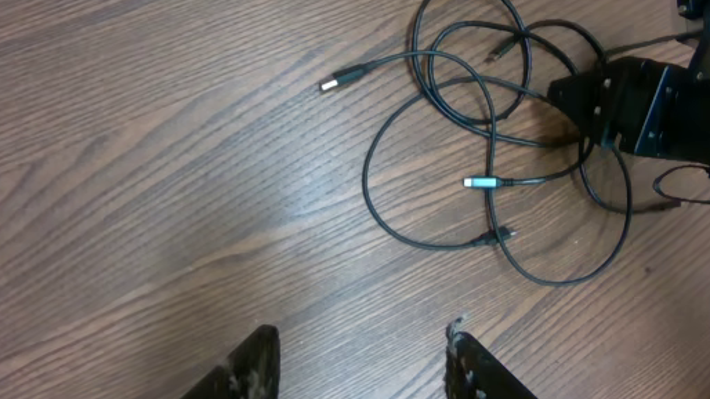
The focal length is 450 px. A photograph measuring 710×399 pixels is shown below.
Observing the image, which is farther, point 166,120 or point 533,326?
point 533,326

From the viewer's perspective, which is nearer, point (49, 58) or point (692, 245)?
point (49, 58)

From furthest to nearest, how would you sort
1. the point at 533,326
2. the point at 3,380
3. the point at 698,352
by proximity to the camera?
the point at 698,352 > the point at 533,326 > the point at 3,380

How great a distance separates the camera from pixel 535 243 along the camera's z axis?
16.29 inches

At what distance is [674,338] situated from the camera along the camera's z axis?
17.26 inches

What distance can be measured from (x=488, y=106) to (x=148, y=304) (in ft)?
1.094

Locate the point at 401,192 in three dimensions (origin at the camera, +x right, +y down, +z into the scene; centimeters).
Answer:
(4.1, -0.6, 39.2)

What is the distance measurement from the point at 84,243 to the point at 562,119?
427 millimetres

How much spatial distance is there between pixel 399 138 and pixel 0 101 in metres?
0.309

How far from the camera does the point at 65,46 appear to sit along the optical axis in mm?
349

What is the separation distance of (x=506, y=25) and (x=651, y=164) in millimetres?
205

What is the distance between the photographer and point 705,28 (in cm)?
29.7

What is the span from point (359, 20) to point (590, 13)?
0.775ft

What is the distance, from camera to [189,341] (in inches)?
14.04

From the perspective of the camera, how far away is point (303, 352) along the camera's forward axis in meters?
0.372

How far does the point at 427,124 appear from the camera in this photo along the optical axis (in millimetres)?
398

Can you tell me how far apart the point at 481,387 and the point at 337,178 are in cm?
31.9

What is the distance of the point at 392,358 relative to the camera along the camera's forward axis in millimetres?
386

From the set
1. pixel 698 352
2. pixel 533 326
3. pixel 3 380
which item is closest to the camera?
pixel 3 380

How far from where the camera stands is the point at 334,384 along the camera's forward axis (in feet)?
1.233

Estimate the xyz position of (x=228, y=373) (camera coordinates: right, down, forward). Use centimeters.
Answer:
(-2.0, 2.8, 7.2)

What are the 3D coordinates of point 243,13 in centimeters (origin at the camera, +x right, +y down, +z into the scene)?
(-9.2, -15.5, 37.3)
